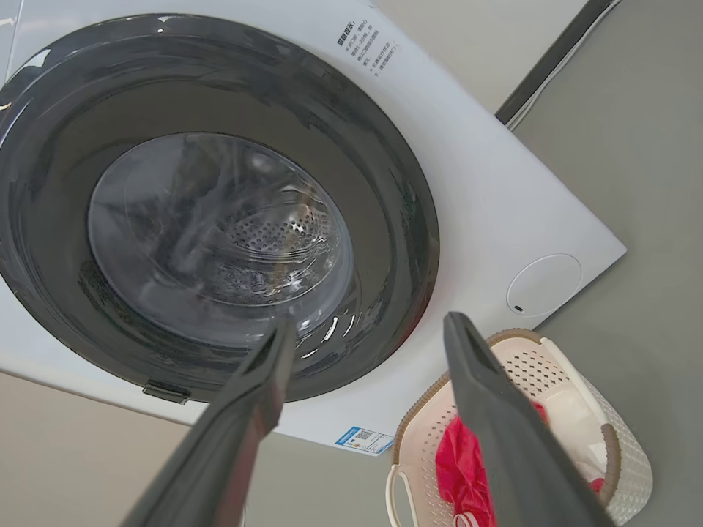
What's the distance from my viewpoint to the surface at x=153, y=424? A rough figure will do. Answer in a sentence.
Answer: The distance between the lens and the surface at x=153, y=424 is 114 cm.
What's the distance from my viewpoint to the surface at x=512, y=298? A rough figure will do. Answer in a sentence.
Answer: The distance between the lens and the surface at x=512, y=298 is 51 cm.
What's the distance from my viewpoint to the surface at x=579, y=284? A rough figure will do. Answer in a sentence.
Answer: The distance between the lens and the surface at x=579, y=284 is 51 cm.
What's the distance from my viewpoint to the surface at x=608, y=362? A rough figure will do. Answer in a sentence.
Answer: The distance between the lens and the surface at x=608, y=362 is 47 cm.
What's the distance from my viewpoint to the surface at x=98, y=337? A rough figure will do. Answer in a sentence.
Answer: The distance between the lens and the surface at x=98, y=337 is 47 cm.
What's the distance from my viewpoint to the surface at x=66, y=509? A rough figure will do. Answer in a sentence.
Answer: The distance between the lens and the surface at x=66, y=509 is 97 cm.
